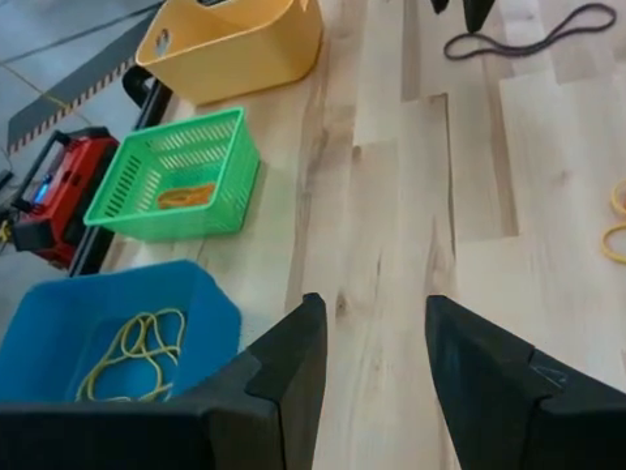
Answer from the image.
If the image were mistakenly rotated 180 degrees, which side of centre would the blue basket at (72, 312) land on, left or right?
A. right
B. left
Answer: A.
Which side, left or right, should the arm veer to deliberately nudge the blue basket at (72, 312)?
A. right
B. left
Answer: B.
